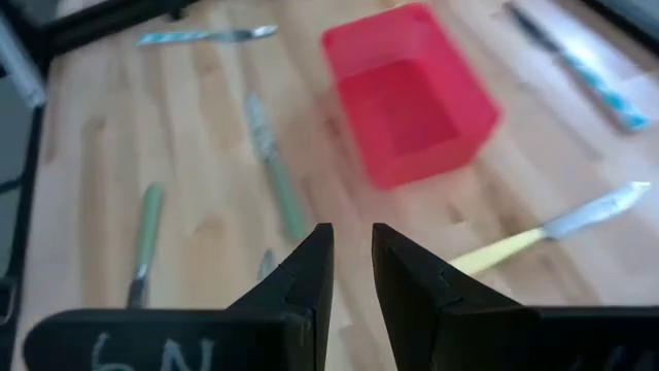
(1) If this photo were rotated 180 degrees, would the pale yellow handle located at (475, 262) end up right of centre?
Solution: no
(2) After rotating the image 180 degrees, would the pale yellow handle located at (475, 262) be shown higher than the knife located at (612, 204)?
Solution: yes
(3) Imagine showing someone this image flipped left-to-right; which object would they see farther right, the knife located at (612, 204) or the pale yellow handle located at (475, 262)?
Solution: the pale yellow handle
